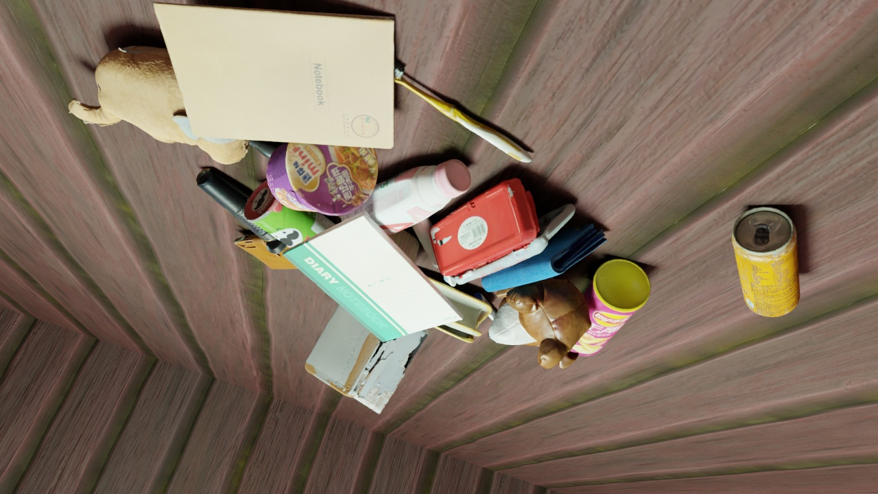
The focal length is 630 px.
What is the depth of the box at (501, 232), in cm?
77.8
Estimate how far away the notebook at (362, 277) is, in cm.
83.7
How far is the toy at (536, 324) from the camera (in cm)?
87.1
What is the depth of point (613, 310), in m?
0.85
